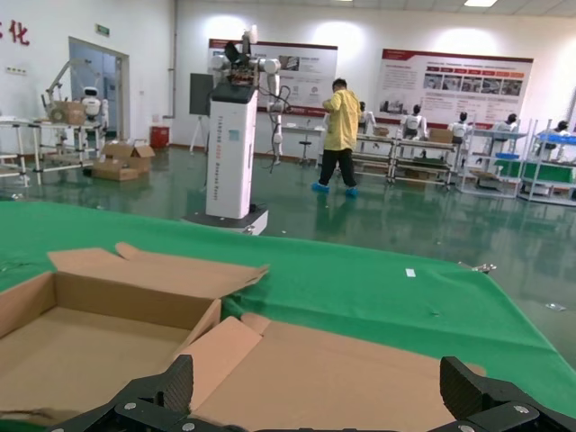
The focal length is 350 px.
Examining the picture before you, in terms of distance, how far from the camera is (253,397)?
13.59 inches

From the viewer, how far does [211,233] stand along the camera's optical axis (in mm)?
834

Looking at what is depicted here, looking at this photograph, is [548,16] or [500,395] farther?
[548,16]

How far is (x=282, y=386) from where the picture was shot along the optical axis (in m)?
0.370

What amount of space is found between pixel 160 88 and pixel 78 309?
7208mm

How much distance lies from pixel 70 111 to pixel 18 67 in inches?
35.42

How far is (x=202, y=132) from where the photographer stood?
22.783ft

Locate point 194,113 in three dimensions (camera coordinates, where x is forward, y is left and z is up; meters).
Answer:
(6.788, 1.835, 2.011)

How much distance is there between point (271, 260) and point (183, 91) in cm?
702.4

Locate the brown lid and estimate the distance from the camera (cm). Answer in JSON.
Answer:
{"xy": [360, 369], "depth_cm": 41.5}

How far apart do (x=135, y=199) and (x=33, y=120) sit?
5.621 feet

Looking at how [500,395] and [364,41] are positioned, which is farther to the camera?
[364,41]

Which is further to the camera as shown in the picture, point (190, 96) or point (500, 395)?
point (190, 96)

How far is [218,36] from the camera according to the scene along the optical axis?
21.519 ft

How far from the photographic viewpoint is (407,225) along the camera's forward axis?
384.9 cm

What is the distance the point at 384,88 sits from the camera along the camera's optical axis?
6352 millimetres

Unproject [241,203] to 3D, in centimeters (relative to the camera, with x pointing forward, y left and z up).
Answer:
(262.2, 35.8, 10.5)

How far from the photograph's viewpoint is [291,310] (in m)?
0.548
